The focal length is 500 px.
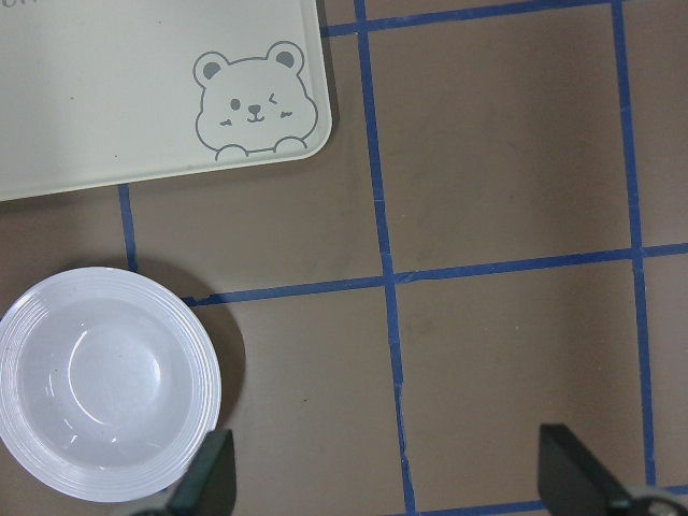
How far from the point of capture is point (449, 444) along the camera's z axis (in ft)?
1.626

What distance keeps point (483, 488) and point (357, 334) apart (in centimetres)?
20.0

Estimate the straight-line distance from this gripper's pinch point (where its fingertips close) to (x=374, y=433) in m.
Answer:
0.356

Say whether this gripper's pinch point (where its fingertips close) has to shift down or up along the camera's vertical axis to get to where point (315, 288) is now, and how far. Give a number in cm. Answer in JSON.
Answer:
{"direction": "up", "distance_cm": 2.8}

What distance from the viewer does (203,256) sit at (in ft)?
1.595

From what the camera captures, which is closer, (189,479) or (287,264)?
(189,479)

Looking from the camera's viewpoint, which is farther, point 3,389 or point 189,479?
point 3,389

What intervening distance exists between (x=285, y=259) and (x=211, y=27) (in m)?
0.227

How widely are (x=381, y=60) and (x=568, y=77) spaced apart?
0.573ft

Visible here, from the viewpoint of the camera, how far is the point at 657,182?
0.470 meters

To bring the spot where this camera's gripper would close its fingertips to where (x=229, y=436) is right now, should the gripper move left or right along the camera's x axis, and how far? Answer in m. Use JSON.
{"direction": "left", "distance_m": 0.046}

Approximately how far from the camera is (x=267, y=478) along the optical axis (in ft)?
1.649

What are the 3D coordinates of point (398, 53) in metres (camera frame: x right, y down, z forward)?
(0.048, -0.191, 0.466)

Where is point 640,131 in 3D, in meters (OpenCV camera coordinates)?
(0.275, -0.118, 0.467)

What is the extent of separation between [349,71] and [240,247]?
0.645 feet

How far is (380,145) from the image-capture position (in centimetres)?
47.3

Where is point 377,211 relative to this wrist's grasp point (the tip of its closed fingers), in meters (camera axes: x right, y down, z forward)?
(0.018, -0.102, 0.318)

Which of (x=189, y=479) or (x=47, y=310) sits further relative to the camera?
(x=47, y=310)

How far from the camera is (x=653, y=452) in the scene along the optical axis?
49.2cm

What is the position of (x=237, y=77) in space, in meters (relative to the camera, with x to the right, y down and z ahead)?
(-0.102, -0.169, 0.469)

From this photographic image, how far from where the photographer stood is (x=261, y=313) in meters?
0.489

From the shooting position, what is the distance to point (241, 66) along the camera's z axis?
468 mm

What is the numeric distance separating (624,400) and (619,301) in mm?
98

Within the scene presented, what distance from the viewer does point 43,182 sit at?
1.582ft

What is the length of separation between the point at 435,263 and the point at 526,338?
0.114 metres
